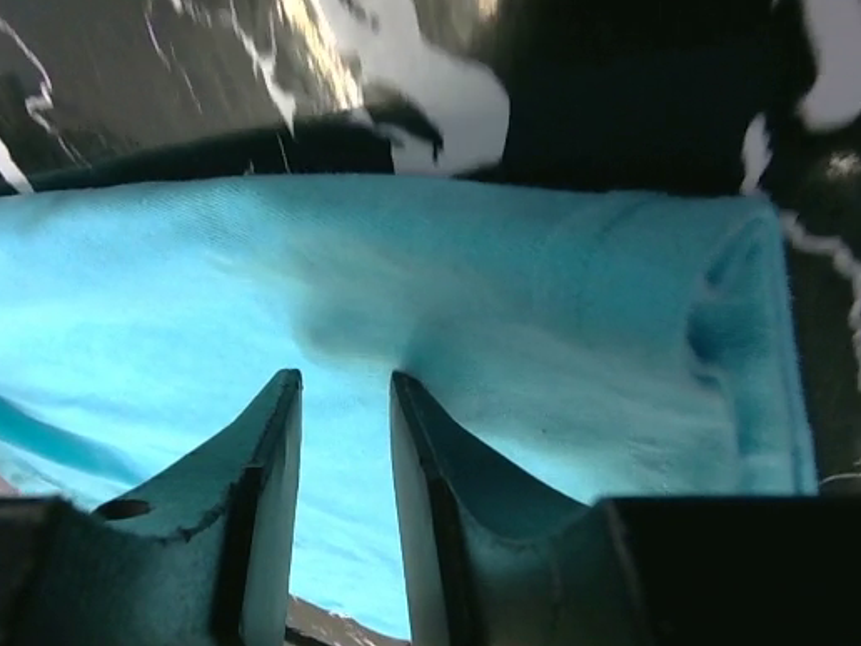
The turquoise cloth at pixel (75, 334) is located 0.111m from the end effector's fingertips.
